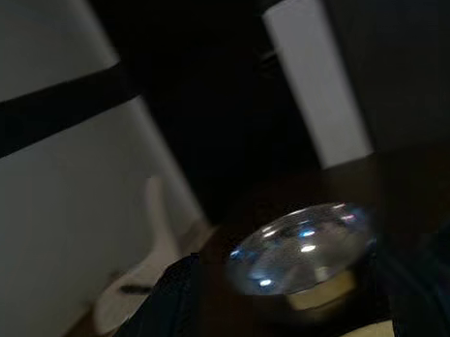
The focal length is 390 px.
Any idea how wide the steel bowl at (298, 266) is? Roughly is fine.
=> Probably around 13cm.
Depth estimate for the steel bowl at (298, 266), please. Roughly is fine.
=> 40cm or so.
